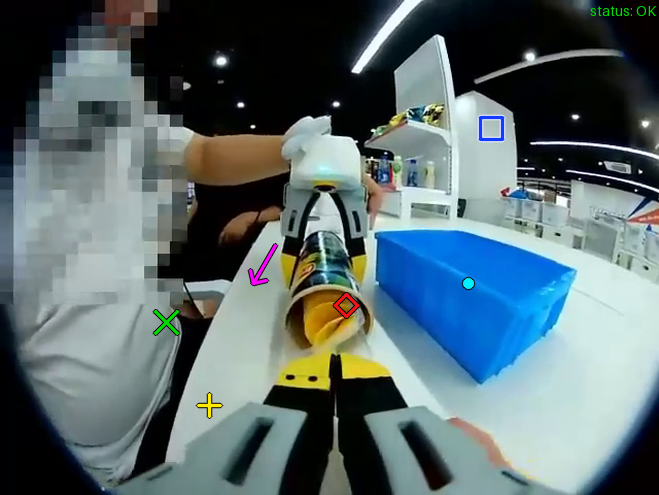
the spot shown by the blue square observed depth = 217 centimeters
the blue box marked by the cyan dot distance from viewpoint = 13 centimeters
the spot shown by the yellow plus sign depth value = 10 centimeters
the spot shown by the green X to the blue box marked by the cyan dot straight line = 33 centimeters
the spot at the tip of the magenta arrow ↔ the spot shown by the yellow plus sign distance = 22 centimeters
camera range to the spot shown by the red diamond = 14 centimeters
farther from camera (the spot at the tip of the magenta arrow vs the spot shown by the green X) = the spot at the tip of the magenta arrow
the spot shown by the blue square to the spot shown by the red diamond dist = 342 centimeters
